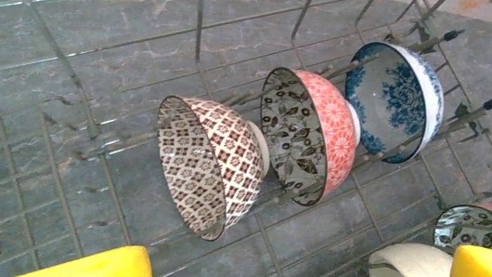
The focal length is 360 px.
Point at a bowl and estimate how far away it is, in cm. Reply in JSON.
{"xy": [394, 93], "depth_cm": 38.9}
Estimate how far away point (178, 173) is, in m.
0.330
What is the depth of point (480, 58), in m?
0.547
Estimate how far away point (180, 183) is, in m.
0.328
